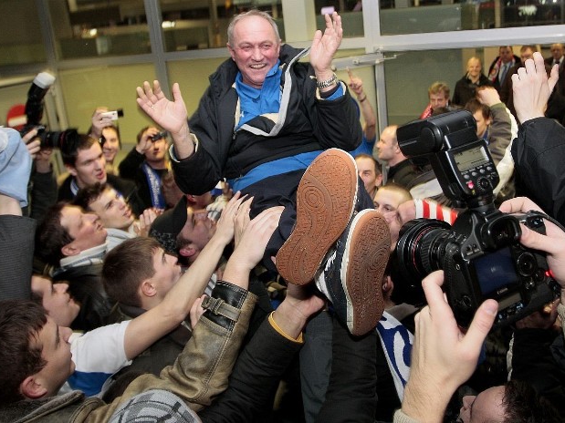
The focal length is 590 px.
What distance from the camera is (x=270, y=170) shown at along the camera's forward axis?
223 cm

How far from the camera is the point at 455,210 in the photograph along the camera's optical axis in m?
2.42

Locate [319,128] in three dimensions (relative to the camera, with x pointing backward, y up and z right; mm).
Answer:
(-2254, 317, 139)

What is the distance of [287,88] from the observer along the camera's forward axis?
2211 millimetres

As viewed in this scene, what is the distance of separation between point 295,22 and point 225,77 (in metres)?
2.37

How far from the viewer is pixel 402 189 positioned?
2.60m

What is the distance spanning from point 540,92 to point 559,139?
0.14 metres

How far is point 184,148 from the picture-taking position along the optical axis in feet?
6.74

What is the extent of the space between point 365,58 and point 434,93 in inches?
21.0

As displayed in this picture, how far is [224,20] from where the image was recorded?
5144mm

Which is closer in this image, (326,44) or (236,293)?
(236,293)

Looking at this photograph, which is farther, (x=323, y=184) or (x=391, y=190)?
(x=391, y=190)

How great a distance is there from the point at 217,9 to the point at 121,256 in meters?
3.62

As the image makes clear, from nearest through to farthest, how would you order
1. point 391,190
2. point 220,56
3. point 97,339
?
point 97,339
point 391,190
point 220,56

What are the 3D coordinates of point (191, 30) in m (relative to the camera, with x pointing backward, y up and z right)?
(-5.22, 1.59, -0.80)

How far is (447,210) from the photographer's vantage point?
234 cm

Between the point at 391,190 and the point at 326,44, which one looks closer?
the point at 326,44

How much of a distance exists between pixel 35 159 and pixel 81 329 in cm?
158

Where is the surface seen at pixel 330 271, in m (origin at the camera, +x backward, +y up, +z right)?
(-1.56, -0.16, 0.13)

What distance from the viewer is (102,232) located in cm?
278

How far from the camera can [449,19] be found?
13.3ft

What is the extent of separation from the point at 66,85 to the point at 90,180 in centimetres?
291

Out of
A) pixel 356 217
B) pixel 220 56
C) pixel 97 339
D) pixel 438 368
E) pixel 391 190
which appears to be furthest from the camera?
pixel 220 56
